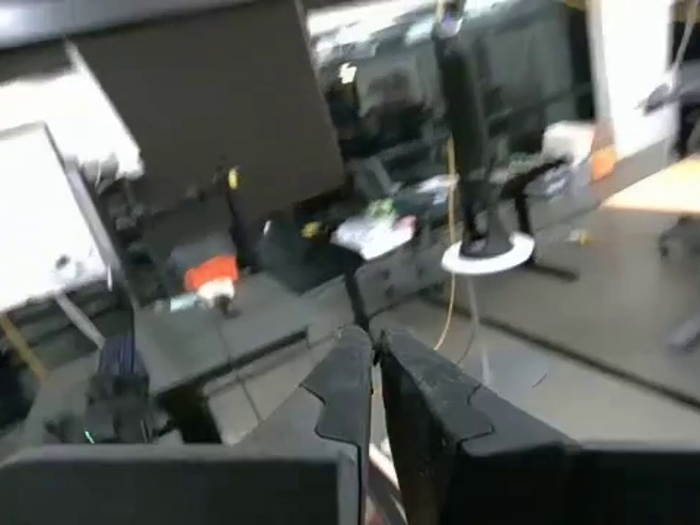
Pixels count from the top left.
How much is the distance from point 525,305 to point 562,355 (m)? Answer: around 0.56m
How much is the distance from point 204,54 to point 621,264 (m)? Answer: around 2.96m
How much is the distance from point 3,201 to point 145,127 (m)? Answer: around 0.93m
closer to camera: point 562,355 or point 621,264? Answer: point 562,355
Am I right that point 145,127 is closer to the camera than point 3,201, or not? (Y/N) Answer: N
What's the depth to point 204,54 (m)? Answer: around 2.99m
